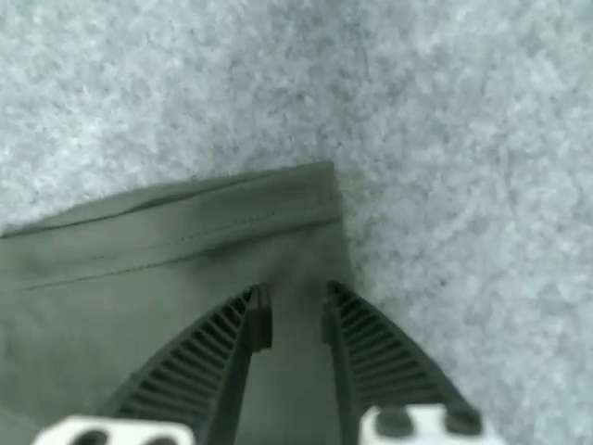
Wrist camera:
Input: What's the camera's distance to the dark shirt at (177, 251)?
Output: I'd estimate 127 millimeters.
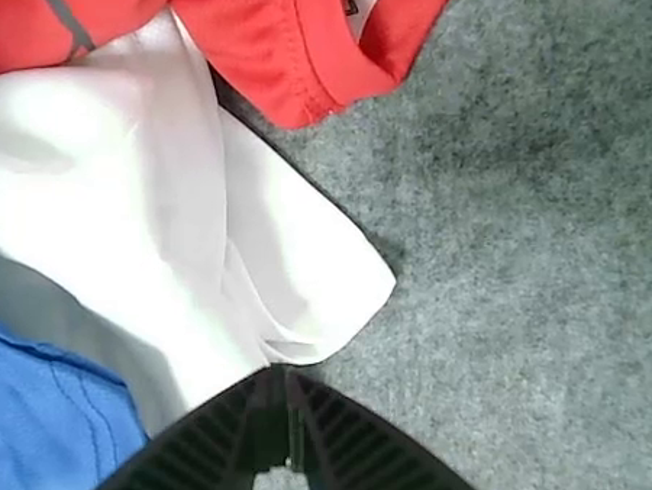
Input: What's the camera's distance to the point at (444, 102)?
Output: I'd estimate 194 millimeters.
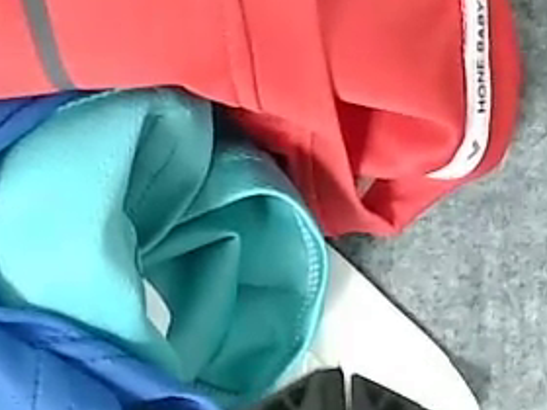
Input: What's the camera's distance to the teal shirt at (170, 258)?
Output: I'd estimate 225 millimeters.
